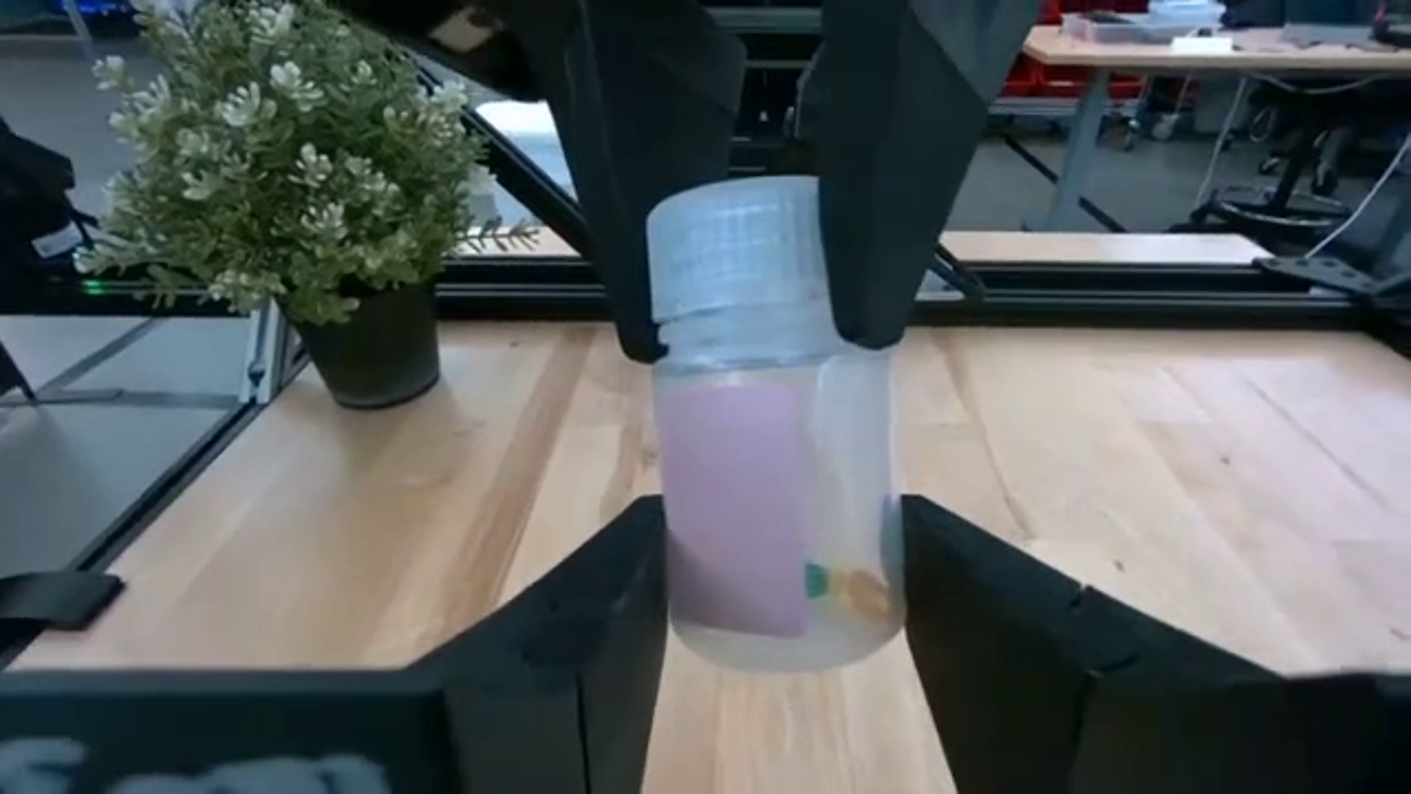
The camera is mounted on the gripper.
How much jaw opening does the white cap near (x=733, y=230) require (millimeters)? 16 millimeters.
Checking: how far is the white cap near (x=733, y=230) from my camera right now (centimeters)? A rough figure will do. 9 centimeters.
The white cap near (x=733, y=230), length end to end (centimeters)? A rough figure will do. 2 centimeters.
